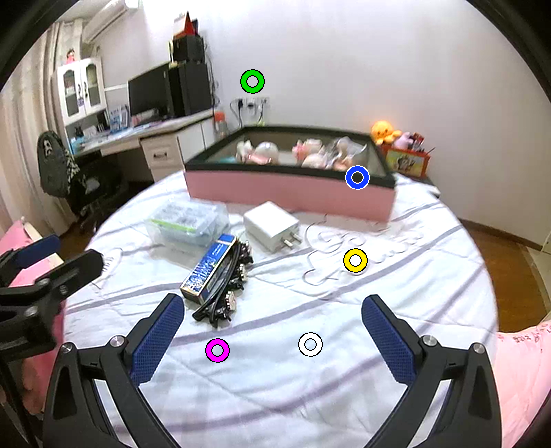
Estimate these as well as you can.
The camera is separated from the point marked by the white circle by 13.0 cm.
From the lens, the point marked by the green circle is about 111.5 cm away.
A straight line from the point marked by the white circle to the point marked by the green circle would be 147.4 cm long.
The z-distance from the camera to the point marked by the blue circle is 21.1 cm.
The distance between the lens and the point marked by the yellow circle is 18.8 cm.
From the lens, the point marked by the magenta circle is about 13.0 cm away.
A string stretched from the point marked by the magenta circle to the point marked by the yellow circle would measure 14.1 cm.
